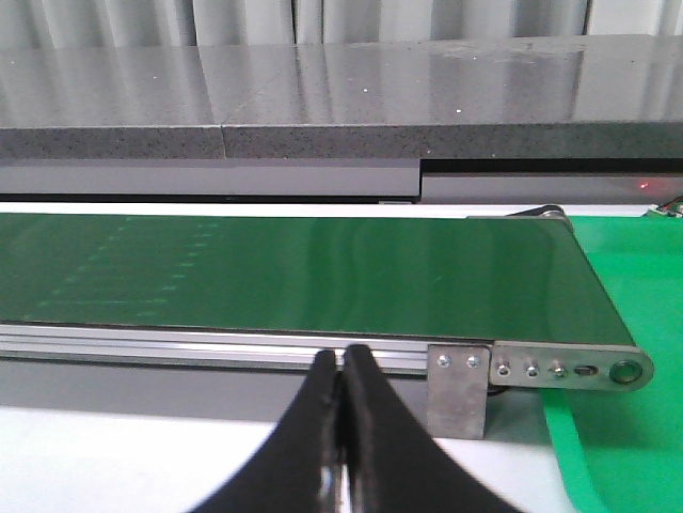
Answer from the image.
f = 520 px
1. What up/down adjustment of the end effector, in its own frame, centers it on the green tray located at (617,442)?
down 143 mm
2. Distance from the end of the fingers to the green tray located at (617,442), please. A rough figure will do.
259 mm
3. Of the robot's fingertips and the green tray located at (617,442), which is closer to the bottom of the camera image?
the green tray located at (617,442)
